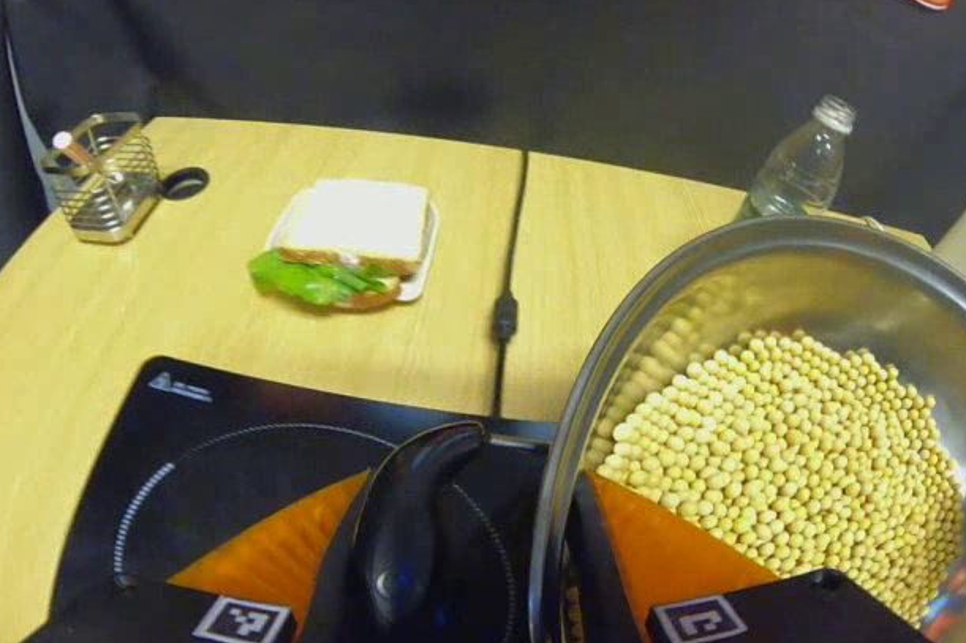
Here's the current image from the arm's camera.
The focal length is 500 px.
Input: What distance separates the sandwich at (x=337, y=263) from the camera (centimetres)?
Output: The camera is 36.4 cm from the sandwich at (x=337, y=263).
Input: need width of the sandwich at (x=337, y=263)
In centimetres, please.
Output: It's about 11.5 cm across.
